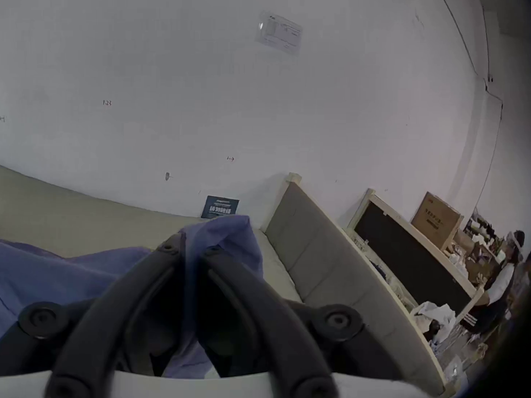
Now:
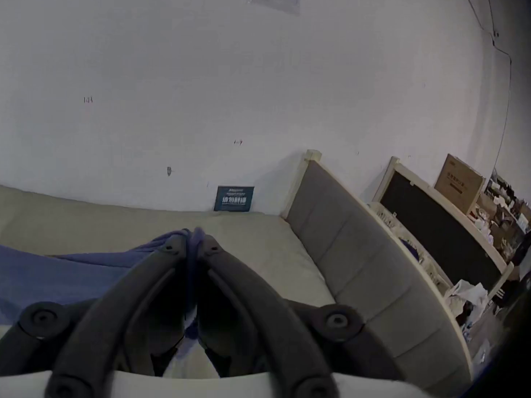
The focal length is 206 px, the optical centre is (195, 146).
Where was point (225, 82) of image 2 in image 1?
[226, 106]
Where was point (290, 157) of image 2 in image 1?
[273, 178]
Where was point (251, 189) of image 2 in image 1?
[236, 202]
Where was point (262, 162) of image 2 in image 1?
[249, 179]
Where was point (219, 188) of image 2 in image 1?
[208, 197]
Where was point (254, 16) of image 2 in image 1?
[258, 54]
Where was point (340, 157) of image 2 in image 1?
[318, 183]
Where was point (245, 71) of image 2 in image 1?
[244, 99]
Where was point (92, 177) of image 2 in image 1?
[96, 172]
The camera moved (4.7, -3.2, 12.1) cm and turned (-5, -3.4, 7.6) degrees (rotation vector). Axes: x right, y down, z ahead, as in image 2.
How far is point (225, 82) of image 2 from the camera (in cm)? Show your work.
In image 1: (226, 106)
Lens distortion: small
Without the rotation = (226, 106) rotated by (5, 3.4, -7.6) degrees = (232, 82)
Disparity in x = 232 - 225 = 7 px, too small to triangulate
Estimated depth ~ 73.5 cm
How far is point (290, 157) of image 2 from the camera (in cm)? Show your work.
In image 1: (273, 178)
Lens distortion: too large to triangulate
Estimated depth ~ 88.2 cm
